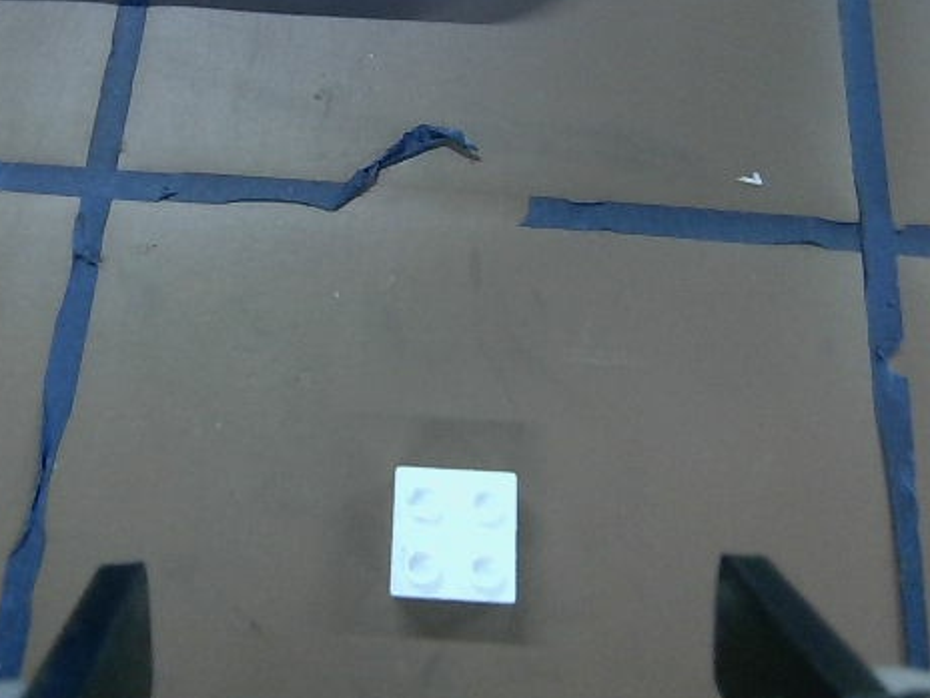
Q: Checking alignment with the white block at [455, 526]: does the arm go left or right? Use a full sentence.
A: To reach the white block at [455, 526], the hand has to go right.
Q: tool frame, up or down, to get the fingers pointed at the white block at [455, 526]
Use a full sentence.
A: In the gripper's frame, pointing straight at the white block at [455, 526] requires the gripper to move down.
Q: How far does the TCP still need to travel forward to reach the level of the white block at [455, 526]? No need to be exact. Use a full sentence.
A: In the pointing direction, the distance still to close between the jaws and the white block at [455, 526] is 0.08 m.
